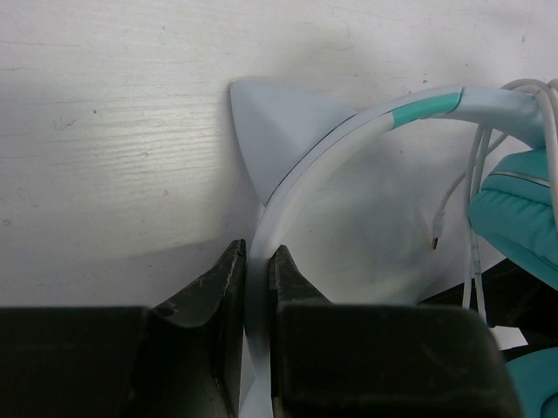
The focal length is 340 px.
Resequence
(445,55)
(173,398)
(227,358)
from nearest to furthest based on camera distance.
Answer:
(173,398), (227,358), (445,55)

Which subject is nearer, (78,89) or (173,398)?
(173,398)

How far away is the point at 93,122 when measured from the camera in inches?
4.58

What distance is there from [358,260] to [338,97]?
0.089m

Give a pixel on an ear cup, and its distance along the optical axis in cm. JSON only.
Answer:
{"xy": [523, 219], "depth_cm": 11.9}

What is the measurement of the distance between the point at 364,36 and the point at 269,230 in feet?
0.394

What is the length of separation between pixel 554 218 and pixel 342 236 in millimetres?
92

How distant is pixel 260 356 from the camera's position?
0.397 ft

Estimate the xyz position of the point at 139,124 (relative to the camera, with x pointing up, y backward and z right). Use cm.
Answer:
(3.2, -12.4, -4.9)

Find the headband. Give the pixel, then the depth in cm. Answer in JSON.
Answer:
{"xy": [349, 131], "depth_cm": 11.4}

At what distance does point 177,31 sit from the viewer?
4.96 inches

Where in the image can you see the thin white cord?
[475,174]

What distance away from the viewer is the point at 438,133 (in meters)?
0.216

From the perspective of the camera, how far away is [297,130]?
0.392 ft

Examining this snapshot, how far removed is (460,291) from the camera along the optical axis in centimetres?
22.1

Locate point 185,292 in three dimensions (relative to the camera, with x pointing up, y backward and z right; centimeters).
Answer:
(-2.1, -9.2, -2.3)

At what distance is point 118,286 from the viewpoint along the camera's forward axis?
0.129 m

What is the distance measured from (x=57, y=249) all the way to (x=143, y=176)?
38mm

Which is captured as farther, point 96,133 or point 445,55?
point 445,55

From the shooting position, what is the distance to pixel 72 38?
0.110 metres
